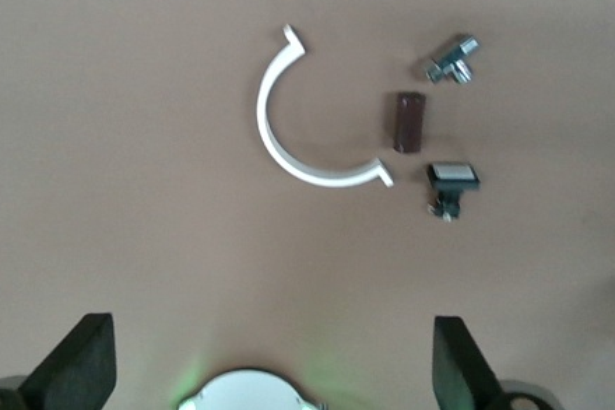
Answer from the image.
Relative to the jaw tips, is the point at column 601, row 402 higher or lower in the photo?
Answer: The point at column 601, row 402 is lower in the photo.
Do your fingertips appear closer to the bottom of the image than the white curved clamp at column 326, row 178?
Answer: Yes.
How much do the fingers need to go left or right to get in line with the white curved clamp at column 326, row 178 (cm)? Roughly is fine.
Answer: It comes to 3 centimetres to the right.
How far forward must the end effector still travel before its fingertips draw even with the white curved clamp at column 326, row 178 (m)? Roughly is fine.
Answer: Looks like 0.43 metres.
